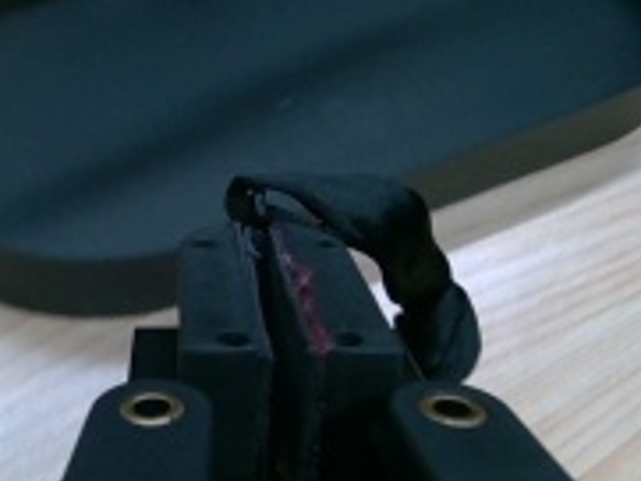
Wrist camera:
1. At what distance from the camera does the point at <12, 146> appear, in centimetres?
23.3
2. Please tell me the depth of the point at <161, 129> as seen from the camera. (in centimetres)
24.8
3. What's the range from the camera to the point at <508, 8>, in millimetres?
310
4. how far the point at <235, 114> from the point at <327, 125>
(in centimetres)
3.1
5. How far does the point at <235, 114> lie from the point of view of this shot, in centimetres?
25.6
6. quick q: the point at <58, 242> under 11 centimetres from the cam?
no
